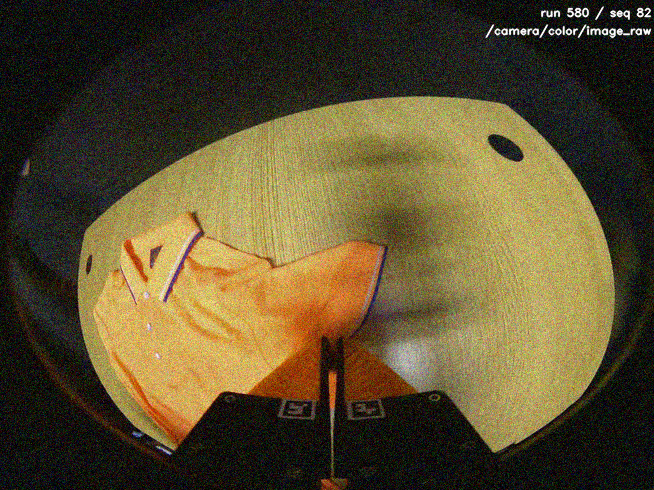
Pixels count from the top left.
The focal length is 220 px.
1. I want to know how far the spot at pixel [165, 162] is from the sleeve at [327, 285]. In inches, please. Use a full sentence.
The segment joining the spot at pixel [165, 162] and the sleeve at [327, 285] has a length of 14.6 inches.
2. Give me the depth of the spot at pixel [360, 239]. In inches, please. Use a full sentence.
Looking through the camera, the spot at pixel [360, 239] is about 7.2 inches away.
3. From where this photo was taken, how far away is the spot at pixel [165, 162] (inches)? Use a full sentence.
The spot at pixel [165, 162] has a depth from the camera of 11.2 inches.
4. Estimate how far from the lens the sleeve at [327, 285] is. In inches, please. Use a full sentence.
The picture puts the sleeve at [327, 285] at a depth of 6.8 inches.
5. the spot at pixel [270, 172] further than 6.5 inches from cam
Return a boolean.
True
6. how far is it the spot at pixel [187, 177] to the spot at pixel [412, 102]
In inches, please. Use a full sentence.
The 3D distance between the spot at pixel [187, 177] and the spot at pixel [412, 102] comes to 14.2 inches.
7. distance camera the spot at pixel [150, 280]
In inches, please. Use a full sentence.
In this image, the depth of the spot at pixel [150, 280] is roughly 7.7 inches.
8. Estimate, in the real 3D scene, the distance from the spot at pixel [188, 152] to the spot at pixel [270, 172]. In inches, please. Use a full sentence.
The segment joining the spot at pixel [188, 152] and the spot at pixel [270, 172] has a length of 7.8 inches.
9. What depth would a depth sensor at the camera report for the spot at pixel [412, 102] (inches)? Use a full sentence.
The scene depth at the spot at pixel [412, 102] is 9.4 inches.
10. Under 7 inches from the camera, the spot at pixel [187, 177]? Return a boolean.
False
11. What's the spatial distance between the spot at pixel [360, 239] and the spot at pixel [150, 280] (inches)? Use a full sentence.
The Euclidean distance from the spot at pixel [360, 239] to the spot at pixel [150, 280] measures 9.7 inches.
